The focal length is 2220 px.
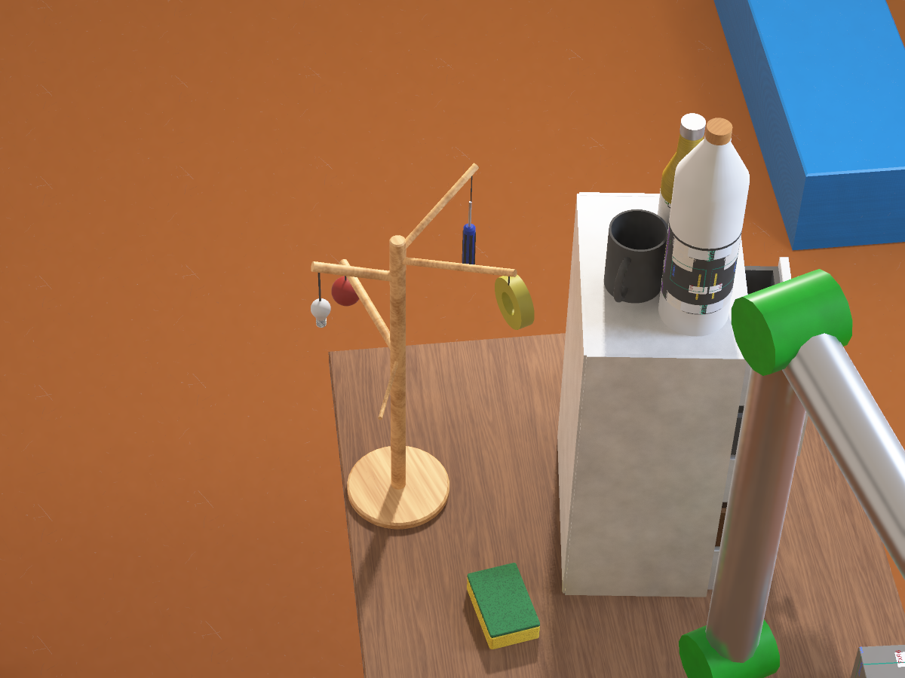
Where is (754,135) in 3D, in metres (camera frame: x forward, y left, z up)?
(4.881, -0.665, 0.449)

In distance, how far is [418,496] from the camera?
3192 millimetres

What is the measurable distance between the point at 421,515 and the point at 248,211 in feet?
5.44

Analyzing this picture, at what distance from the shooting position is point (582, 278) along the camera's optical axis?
2818mm

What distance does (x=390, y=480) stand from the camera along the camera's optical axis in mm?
3211

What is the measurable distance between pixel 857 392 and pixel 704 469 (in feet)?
1.94

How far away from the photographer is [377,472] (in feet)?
10.56

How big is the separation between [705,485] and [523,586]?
1.034 feet

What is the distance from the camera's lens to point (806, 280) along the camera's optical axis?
92.42 inches

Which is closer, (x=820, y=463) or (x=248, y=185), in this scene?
(x=820, y=463)

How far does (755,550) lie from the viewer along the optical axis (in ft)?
8.54

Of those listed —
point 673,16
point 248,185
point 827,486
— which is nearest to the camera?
point 827,486

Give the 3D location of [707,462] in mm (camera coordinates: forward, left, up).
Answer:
(2877, -331, -160)

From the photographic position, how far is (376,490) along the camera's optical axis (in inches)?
125.93

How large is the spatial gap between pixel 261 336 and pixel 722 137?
2.04m

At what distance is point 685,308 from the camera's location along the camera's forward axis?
2.72m

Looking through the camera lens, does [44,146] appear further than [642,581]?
Yes
